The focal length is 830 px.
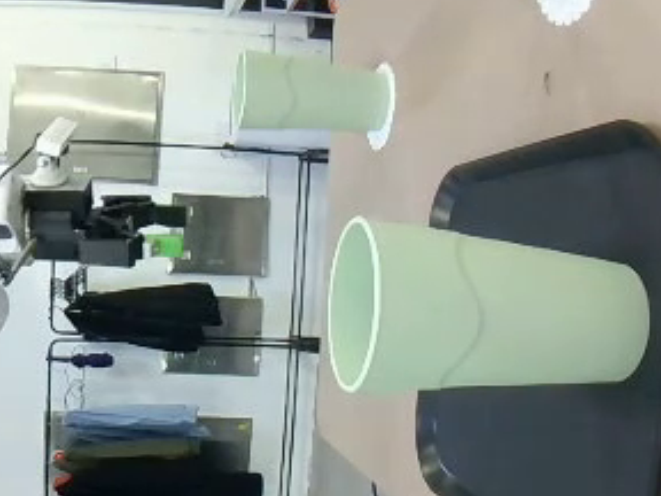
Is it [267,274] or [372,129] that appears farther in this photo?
[267,274]

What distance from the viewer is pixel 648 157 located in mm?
432

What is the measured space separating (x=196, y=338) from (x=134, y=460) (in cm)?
63.2

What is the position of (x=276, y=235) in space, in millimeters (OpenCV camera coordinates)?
(-272, -66, 4254)

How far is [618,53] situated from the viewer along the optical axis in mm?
469

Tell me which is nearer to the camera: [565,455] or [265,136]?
[565,455]

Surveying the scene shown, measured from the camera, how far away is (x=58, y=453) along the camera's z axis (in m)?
3.62

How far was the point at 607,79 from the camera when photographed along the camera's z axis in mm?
482

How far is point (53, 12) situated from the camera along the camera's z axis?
4302mm

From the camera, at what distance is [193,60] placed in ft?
14.39

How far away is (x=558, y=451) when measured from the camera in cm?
50.1

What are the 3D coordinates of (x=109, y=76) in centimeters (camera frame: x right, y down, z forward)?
(-114.9, -93.7, 429.4)

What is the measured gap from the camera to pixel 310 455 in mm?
3981

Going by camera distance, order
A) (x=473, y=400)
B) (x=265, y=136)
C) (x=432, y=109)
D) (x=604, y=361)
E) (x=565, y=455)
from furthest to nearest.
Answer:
(x=265, y=136), (x=432, y=109), (x=473, y=400), (x=565, y=455), (x=604, y=361)

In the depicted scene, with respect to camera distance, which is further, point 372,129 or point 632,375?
point 372,129

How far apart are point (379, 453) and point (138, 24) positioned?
395.2 cm

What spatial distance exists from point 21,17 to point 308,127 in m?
3.92

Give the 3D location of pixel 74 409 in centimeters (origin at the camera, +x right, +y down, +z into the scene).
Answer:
(-122.5, 76.6, 381.1)

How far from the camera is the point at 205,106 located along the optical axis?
4353 mm

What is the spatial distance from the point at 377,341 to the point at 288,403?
3707 mm

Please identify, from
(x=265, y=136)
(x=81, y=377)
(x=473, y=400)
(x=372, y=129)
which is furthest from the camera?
(x=265, y=136)

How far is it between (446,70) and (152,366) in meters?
3.41

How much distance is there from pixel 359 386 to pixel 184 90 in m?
4.13
